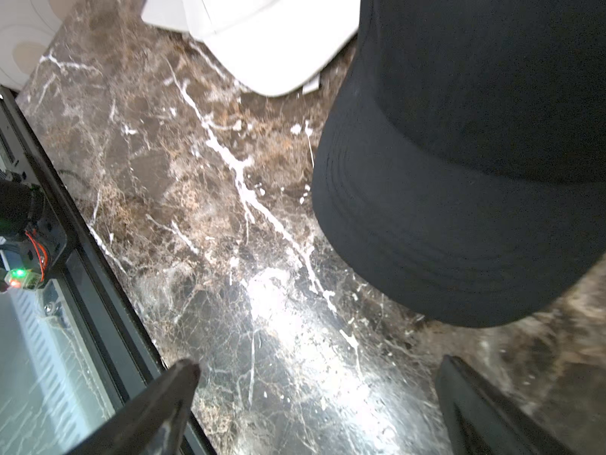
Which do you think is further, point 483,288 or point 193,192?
point 193,192

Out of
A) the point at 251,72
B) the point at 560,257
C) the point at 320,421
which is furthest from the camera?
the point at 251,72

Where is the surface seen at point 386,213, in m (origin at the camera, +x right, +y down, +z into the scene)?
(0.052, -0.008, 0.155)

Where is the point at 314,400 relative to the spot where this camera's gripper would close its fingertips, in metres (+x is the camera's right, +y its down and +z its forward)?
(0.002, 0.059, 0.077)

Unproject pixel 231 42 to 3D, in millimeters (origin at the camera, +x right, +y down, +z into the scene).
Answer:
(-66, -164, 245)

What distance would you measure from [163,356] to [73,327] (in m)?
0.12

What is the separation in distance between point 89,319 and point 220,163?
0.20 m

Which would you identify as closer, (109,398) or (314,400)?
(314,400)

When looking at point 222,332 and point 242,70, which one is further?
point 242,70

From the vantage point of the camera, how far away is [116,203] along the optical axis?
0.974ft

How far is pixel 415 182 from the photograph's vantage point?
14.7cm

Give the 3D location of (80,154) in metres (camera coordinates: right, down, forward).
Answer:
(-0.285, -0.087, 0.345)

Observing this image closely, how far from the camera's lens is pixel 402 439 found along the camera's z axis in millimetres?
148

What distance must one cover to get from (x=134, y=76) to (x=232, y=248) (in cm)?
26.5

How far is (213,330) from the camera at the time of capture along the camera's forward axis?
21.5 cm

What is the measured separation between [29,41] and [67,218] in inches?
15.16

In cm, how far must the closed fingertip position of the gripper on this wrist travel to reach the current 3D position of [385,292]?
6.6

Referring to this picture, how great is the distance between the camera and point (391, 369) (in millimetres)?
157

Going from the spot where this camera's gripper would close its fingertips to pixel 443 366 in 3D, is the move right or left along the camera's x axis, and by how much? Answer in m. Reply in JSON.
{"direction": "right", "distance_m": 0.045}

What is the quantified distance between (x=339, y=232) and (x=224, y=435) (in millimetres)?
167

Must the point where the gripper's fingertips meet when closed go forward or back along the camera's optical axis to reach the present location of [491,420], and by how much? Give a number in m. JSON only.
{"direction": "back", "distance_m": 0.030}

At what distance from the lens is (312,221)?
197 millimetres

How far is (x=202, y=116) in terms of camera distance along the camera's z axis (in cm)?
26.7

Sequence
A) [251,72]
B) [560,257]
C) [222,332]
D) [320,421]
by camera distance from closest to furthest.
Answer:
[560,257], [320,421], [222,332], [251,72]

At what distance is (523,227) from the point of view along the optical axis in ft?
0.41

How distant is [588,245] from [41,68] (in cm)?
69.6

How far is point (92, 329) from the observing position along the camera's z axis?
0.27m
